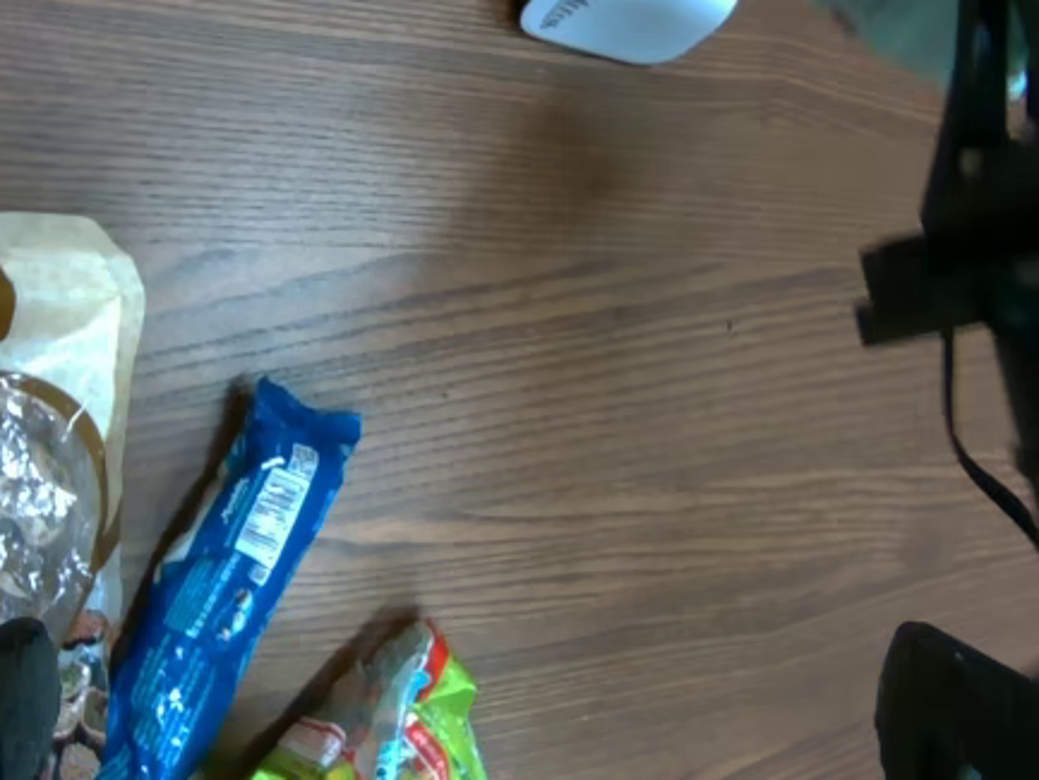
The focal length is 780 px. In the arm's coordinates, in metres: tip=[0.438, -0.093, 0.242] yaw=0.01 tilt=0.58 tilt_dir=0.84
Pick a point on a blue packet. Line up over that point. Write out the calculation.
Blue packet: pixel (231, 562)
Where the gripper would land: (212, 445)
Gap right in the picture: about 0.003 m
Gap up in the picture: about -0.040 m
Picture right, in the arm's axes = (cos(yaw), sin(yaw)) = (cos(0.01), sin(0.01)) = (1.000, 0.010)
Picture up, in the arm's axes = (-sin(yaw), cos(yaw)) = (-0.010, 1.000)
Move = gap right * picture right + gap up * picture up = 0.003 * (1.000, 0.010) + (-0.040) * (-0.010, 1.000) = (0.003, -0.040) m
New position = tip + move = (0.438, -0.093) + (0.003, -0.040) = (0.441, -0.133) m
Length of the move = sqrt(0.003^2 + (-0.040)^2) = 0.040 m
Lined up already (within 0.02 m)? 0.040 >= 0.02, so no
